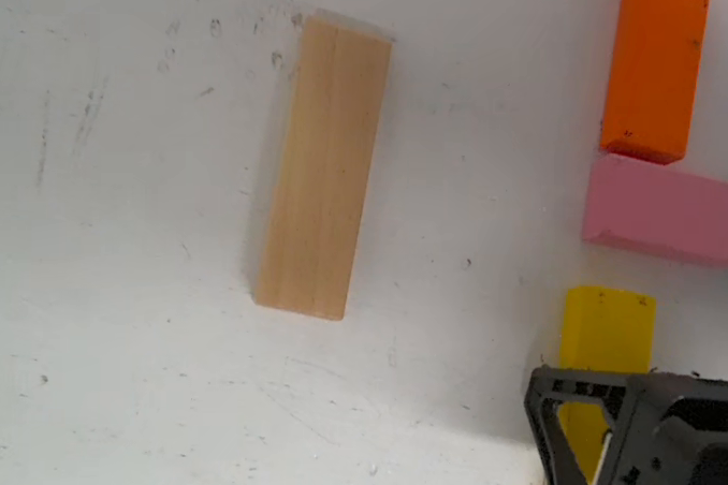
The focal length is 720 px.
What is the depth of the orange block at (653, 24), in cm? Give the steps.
Real size ≈ 3.2 cm
Opposite edges: (619, 19), (705, 32)
Apparent size = √((705 - 619)² + (32 - 19)²) = 87 px
Distance from the camera = focal length · real size / apparent size = 720 · 3.2 / 87 = 26.5 cm
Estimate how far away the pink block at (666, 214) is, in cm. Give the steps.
Real size ≈ 3.0 cm
Opposite edges: (658, 256), (676, 170)
Apparent size = √((676 - 658)² + (256 - 170)²) = 88 px
Distance from the camera = focal length · real size / apparent size = 720 · 3.0 / 88 = 24.5 cm
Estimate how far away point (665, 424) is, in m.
0.17
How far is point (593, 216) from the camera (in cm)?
25.9
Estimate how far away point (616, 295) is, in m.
0.25
